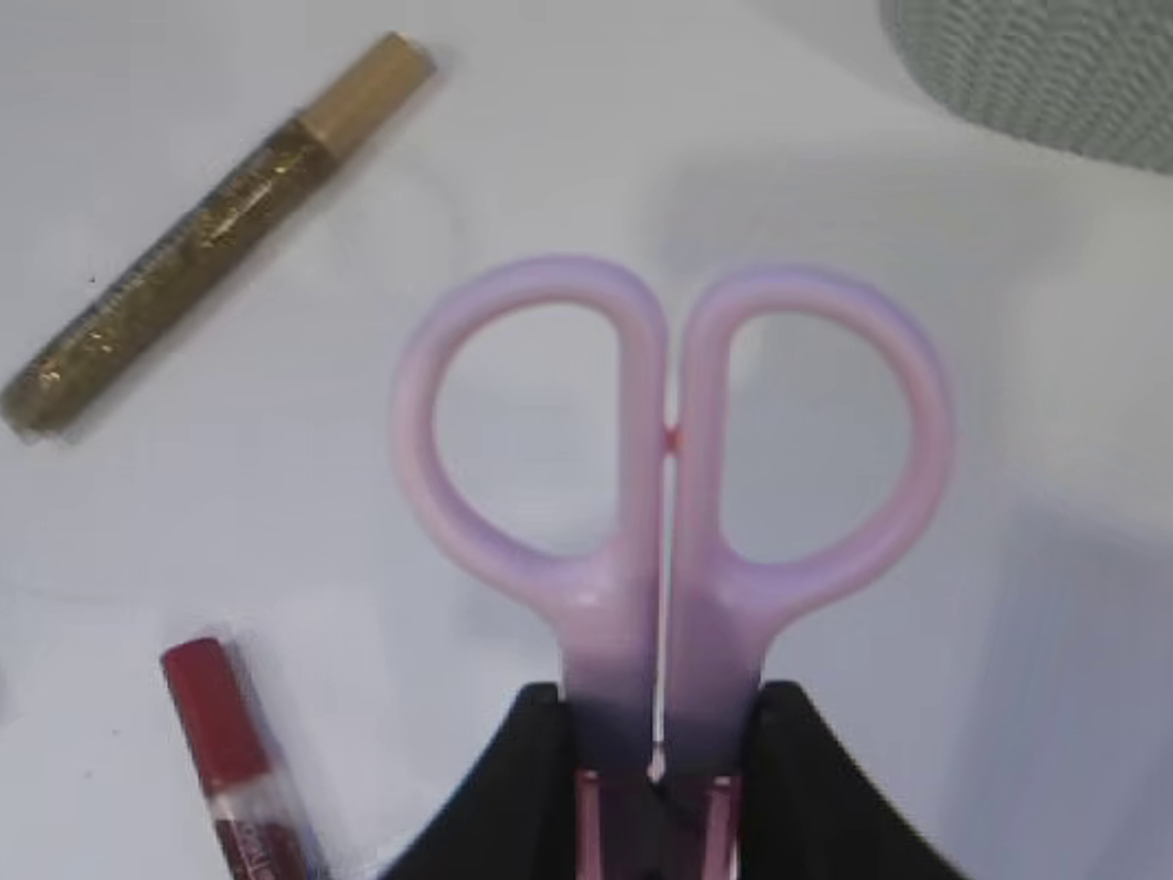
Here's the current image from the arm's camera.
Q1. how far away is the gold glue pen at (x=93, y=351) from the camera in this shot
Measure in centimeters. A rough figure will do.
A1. It's about 25cm away.

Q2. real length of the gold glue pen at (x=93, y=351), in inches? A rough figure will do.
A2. My estimate is 5in.

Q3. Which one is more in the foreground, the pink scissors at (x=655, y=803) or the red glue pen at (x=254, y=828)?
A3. Going with the pink scissors.

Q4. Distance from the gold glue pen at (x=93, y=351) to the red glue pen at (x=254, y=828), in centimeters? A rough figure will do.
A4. ~12cm

